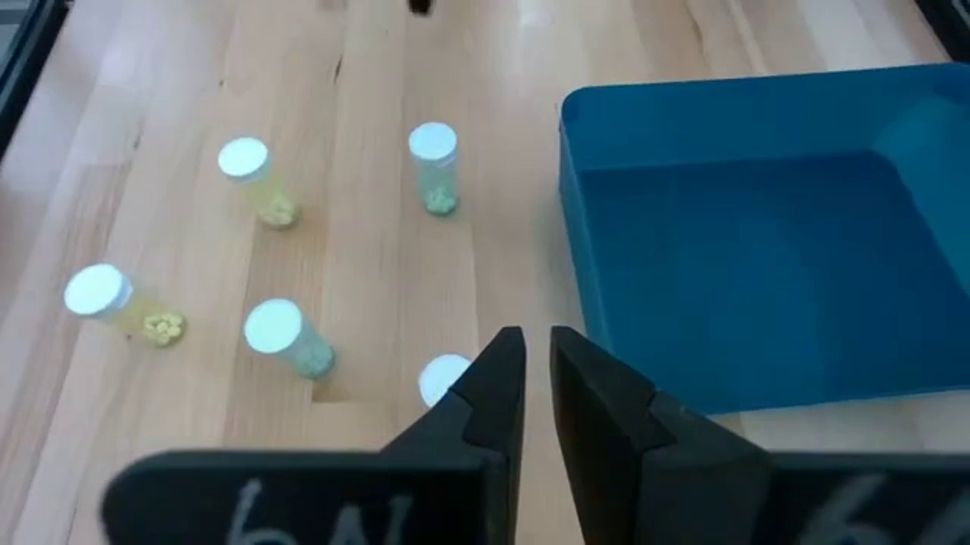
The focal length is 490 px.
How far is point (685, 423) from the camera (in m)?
0.07
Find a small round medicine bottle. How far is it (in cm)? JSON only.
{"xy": [244, 156], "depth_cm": 26.6}
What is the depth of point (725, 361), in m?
0.28
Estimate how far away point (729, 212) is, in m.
0.32
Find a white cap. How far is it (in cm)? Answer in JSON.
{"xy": [99, 288], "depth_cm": 22.6}
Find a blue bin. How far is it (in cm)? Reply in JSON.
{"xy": [766, 191], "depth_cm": 33.1}
